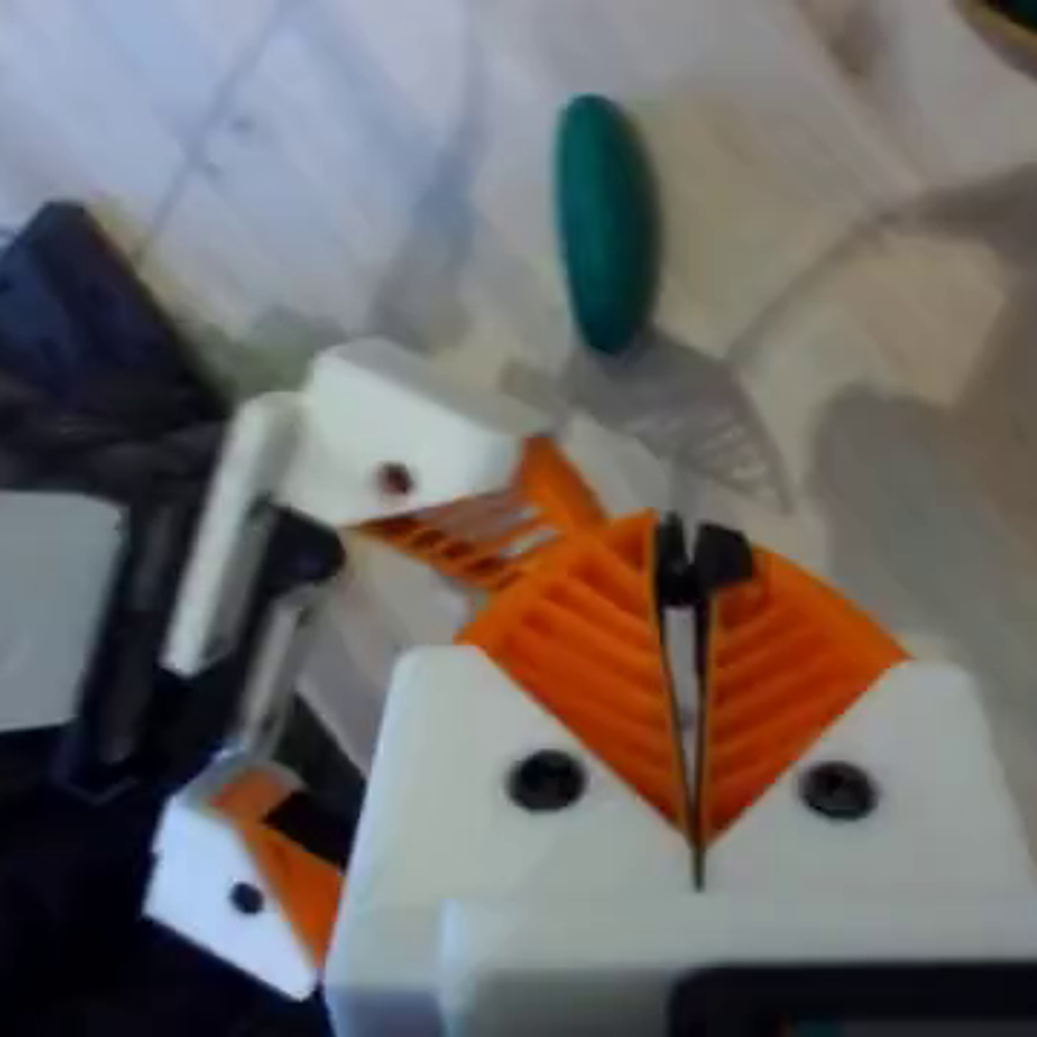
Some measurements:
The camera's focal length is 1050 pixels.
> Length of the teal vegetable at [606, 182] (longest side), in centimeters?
9.0 cm
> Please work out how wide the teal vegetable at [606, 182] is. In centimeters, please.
3.4 cm
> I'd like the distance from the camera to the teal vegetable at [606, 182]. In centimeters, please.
36.7 cm
